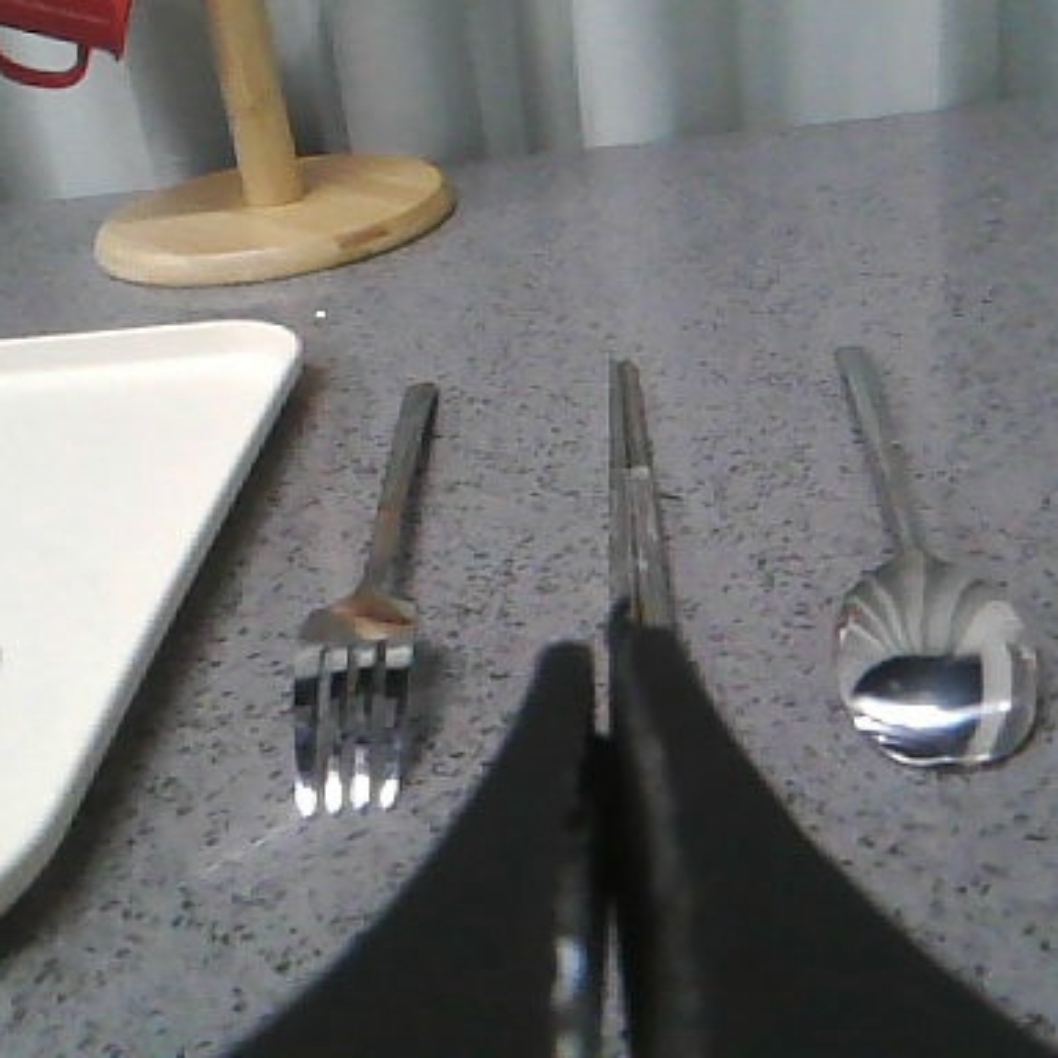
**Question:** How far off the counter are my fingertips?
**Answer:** ~92 millimeters

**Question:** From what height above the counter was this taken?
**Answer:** ~168 millimeters

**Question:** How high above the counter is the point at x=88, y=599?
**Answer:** ~0 millimeters

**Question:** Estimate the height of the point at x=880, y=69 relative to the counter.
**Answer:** ~19 millimeters

